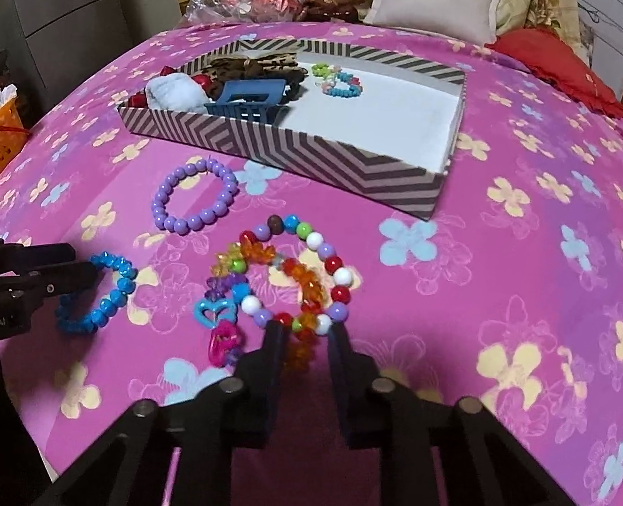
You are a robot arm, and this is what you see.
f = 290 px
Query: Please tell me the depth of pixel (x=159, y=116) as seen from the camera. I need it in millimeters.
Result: 213
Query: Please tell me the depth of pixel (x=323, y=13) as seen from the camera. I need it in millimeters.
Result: 677
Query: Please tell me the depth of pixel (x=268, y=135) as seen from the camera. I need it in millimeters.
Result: 175
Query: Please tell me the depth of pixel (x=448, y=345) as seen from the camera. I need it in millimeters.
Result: 124
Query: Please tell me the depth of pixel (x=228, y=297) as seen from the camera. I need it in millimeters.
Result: 140
